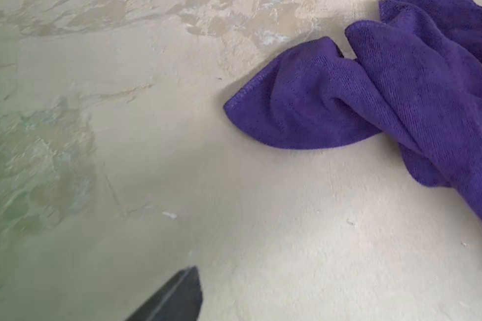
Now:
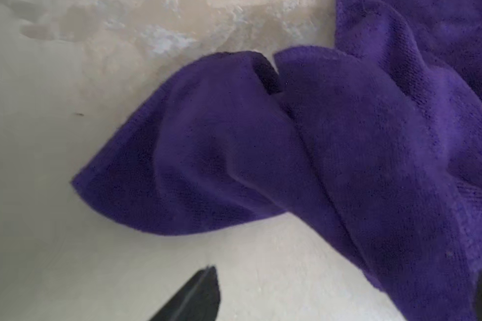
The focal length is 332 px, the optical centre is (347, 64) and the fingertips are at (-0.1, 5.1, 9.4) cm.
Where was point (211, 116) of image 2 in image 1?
[309, 63]
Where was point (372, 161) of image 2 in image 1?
[411, 76]
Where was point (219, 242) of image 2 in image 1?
[306, 164]
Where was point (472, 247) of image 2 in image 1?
out of view
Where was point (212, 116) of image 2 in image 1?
[310, 63]
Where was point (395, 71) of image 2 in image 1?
[422, 37]
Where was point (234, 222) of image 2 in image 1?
[319, 145]
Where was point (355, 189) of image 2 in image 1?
[402, 91]
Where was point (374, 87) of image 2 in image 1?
[409, 39]
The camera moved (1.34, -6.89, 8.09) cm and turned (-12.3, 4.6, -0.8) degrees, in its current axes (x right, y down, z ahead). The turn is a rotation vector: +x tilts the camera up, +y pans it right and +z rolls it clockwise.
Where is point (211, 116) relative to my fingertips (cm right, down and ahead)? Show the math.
Same point in image 1: (309, 63)
Lens distortion: small
Corrected for the turn = (309, 63) rotated by (12.3, -4.6, 0.8) degrees = (281, -11)
Disparity in y = -11 - 116 = -127 px
Pixels from centre = -11 - 64 = -75 px
Depth = (focal length * move down - pixels from centre * move ahead) / disparity = (332 * (-6.89) - (-75) * 8.09) / (-127) = (-2287.48 - (-606.75)) / (-127) = -1680.73 / (-127) = 13.2 cm
Right of the camera: about -5.4 cm
Down from the camera: about 1.9 cm
Offset = (right, down, depth) - fingertips = (-5.4, 1.9, 13.2) - (-0.1, 5.1, 9.4) = (-5.3, -3.2, 3.8) cm
Between the fingers? no
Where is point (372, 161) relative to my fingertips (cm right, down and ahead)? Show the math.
Same point in image 1: (411, 76)
Lens distortion: small
Corrected for the turn = (411, 76) rotated by (12.3, -4.6, 0.8) degrees = (385, 5)
Disparity in y = 5 - 161 = -156 px
Pixels from centre = 5 - 64 = -59 px
Depth = (focal length * move down - pixels from centre * move ahead) / disparity = (332 * (-6.89) - (-59) * 8.09) / (-156) = (-2287.48 - (-477.31)) / (-156) = -1810.17 / (-156) = 11.6 cm
Right of the camera: about 0.9 cm
Down from the camera: about 3.2 cm
Offset = (right, down, depth) - fingertips = (0.9, 3.2, 11.6) - (-0.1, 5.1, 9.4) = (1.0, -1.9, 2.2) cm
Between the fingers? no
